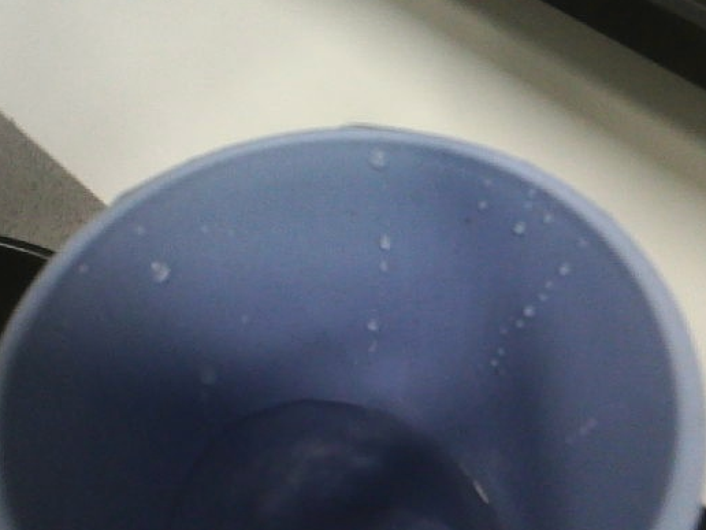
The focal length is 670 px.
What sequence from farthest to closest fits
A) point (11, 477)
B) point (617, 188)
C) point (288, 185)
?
point (617, 188) → point (288, 185) → point (11, 477)

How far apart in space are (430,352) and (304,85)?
355 mm

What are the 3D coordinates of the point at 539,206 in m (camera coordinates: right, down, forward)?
(0.028, -0.009, 0.099)

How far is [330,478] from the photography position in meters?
0.13

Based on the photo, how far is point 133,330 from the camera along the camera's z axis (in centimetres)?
9.1

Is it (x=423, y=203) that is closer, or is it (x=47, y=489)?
(x=47, y=489)

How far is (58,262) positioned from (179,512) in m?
0.04

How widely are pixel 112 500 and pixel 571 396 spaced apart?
0.206 ft

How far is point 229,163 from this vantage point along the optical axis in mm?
96

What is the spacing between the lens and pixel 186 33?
48.3cm

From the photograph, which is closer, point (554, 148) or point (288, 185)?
point (288, 185)

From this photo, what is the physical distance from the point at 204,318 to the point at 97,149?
20.05 inches

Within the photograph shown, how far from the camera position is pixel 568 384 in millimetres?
95

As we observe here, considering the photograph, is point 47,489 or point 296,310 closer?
point 47,489

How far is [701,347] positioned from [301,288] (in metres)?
0.31

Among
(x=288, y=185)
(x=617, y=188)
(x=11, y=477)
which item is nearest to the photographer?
(x=11, y=477)

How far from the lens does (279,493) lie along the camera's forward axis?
0.12 metres

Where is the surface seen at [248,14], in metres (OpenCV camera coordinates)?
(-0.070, -0.167, 0.451)

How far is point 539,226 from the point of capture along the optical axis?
0.10 m

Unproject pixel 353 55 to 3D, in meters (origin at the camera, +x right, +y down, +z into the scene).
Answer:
(0.000, -0.129, 0.416)

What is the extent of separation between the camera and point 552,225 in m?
0.10

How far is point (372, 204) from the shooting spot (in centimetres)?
10.2
